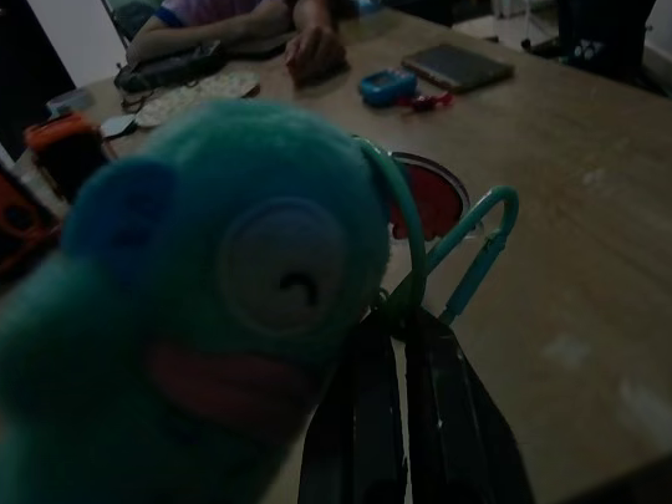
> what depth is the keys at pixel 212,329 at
3.3 inches.
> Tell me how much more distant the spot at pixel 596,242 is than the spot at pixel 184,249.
8.2 inches.
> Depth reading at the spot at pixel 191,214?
3.3 inches.
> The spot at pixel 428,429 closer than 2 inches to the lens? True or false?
False.
